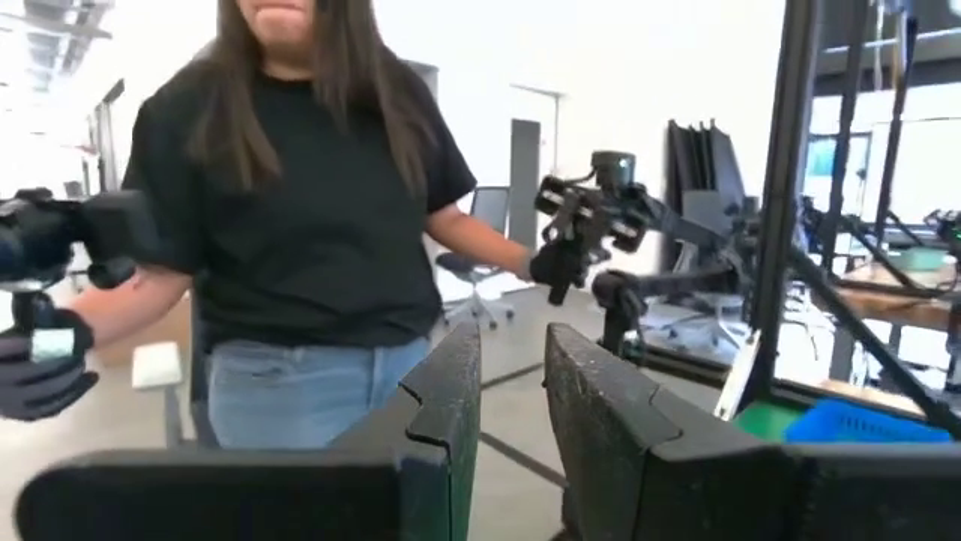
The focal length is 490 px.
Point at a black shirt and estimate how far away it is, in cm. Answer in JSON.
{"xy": [302, 254], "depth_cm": 64.9}
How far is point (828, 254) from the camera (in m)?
2.035
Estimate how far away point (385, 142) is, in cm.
69.0
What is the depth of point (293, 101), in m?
0.634
